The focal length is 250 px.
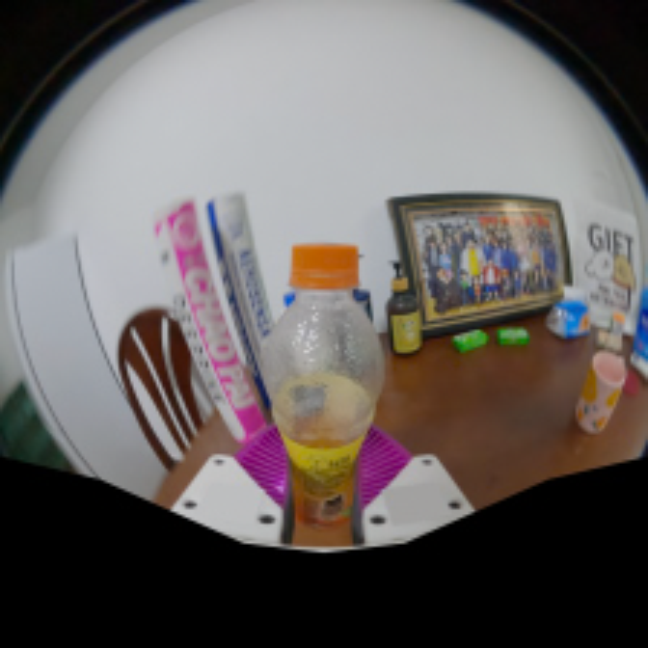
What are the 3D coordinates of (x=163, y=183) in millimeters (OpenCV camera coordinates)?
(-511, -437, 577)

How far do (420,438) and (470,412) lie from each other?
9.7cm

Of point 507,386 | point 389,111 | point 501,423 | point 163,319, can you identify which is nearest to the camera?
point 501,423

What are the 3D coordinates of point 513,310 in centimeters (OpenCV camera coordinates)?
(51.2, -3.2, 54.7)

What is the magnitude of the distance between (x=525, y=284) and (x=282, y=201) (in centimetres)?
71.0

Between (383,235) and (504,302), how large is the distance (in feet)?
1.253

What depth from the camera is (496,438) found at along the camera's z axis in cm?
27.1

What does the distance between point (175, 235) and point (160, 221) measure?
0.036 m

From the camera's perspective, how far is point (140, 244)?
643 millimetres

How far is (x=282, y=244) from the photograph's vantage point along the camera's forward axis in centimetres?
63.3

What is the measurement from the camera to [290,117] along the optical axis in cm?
50.6

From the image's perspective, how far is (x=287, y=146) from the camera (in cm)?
54.0

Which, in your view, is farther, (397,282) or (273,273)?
(273,273)

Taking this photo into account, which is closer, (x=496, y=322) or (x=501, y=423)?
(x=501, y=423)

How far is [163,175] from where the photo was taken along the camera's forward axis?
0.567 meters

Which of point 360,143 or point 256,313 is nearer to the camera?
point 256,313

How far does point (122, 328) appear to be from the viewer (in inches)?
24.92

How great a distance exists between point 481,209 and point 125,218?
1.122 meters

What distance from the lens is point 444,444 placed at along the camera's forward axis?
30.1 cm

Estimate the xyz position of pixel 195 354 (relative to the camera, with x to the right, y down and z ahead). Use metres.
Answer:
(-0.191, 0.047, 0.334)

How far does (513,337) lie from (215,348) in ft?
1.987

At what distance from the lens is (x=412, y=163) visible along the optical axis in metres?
0.533

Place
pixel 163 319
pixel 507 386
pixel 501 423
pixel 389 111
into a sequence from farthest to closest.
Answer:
pixel 163 319
pixel 389 111
pixel 507 386
pixel 501 423
